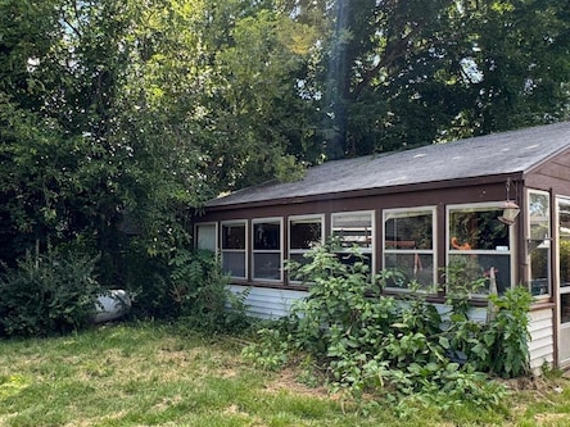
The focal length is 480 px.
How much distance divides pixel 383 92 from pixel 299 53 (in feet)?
12.7

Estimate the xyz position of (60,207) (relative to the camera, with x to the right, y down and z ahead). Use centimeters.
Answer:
(-439, -12, 911)

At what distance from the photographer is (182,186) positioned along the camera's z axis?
9.31 meters

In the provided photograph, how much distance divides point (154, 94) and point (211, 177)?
2.72m

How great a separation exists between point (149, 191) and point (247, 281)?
249 cm

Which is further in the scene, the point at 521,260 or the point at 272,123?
the point at 272,123

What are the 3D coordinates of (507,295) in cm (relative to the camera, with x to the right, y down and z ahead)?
(231, 86, 504)

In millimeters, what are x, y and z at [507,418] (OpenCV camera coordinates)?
(1943, 1800, 4220)

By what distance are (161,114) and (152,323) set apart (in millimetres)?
4041

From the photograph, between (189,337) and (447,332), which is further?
(189,337)

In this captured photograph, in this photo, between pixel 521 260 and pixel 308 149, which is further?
pixel 308 149

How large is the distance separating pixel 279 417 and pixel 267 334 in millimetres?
2904

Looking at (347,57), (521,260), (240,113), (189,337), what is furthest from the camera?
(347,57)

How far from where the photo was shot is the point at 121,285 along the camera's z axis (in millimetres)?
9886

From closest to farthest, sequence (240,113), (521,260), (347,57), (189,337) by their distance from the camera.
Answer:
(521,260), (189,337), (240,113), (347,57)

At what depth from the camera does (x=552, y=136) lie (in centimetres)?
702

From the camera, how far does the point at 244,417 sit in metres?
4.13

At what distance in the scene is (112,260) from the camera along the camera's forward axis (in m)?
9.85

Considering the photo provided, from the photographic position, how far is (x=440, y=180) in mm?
5912

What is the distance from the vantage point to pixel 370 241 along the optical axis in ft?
22.7

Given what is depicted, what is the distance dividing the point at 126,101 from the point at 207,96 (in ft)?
8.13

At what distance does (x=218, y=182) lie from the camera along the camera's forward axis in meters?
11.7

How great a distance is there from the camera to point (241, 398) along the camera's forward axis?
464 cm
